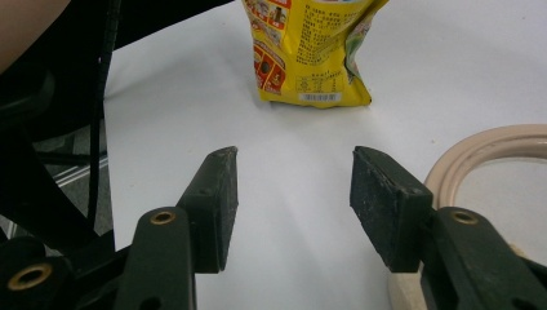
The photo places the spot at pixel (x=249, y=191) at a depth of 21.3 centimetres.
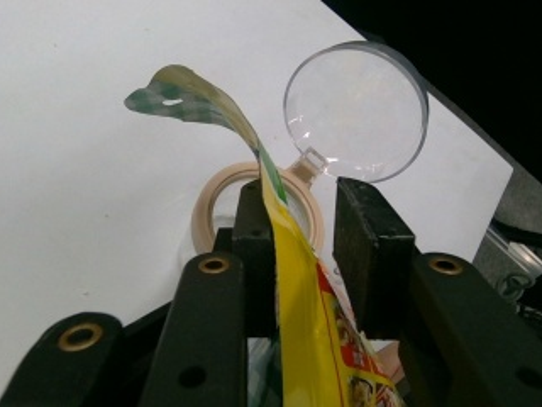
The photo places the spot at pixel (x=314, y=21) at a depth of 44.4 centimetres.
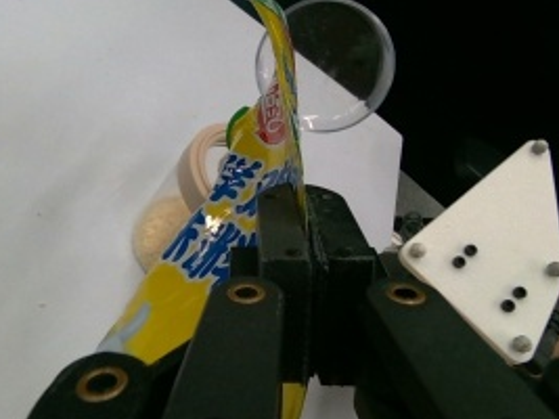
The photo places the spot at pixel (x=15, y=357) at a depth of 22.5 centimetres.
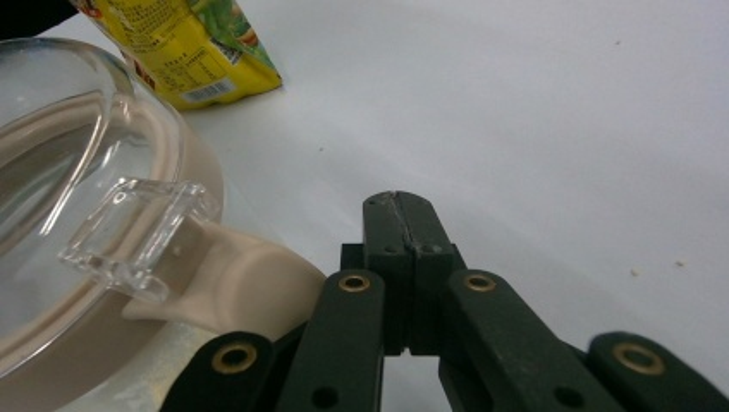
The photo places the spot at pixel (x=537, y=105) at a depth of 18.0 centimetres.
